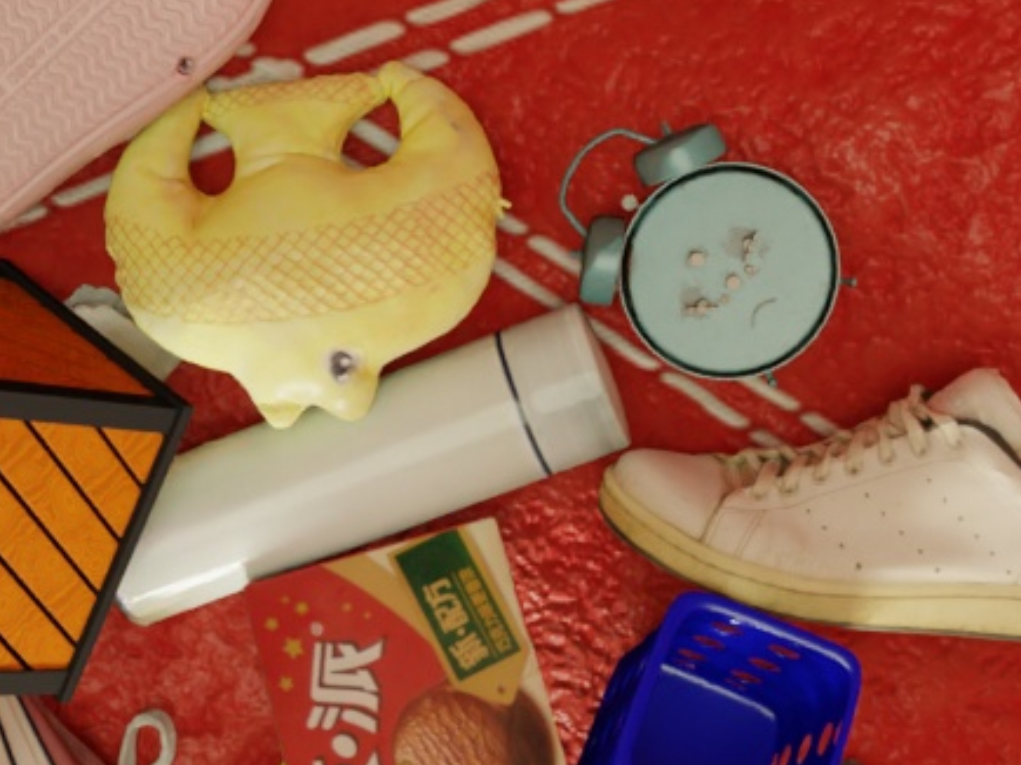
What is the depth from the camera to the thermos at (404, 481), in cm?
91.8
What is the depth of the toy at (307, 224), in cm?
89.4
